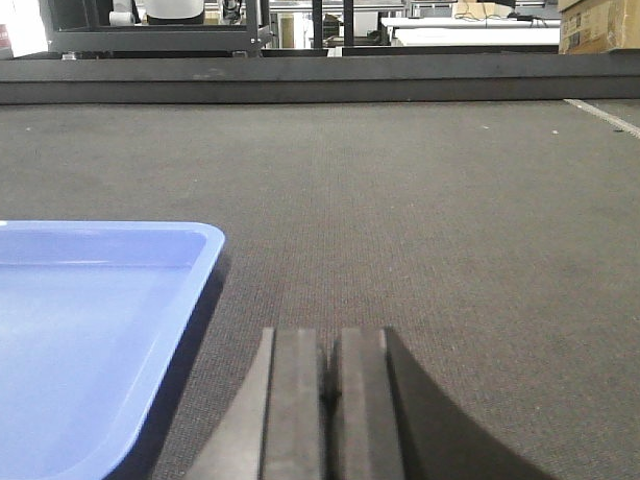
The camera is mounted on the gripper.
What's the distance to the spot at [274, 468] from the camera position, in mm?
around 76 mm

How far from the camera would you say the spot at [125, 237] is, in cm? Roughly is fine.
around 42 cm

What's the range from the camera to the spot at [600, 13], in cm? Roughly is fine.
around 100 cm

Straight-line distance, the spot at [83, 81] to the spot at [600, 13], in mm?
around 1007 mm

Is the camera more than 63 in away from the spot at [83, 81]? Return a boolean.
false

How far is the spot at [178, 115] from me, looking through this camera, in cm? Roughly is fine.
around 92 cm

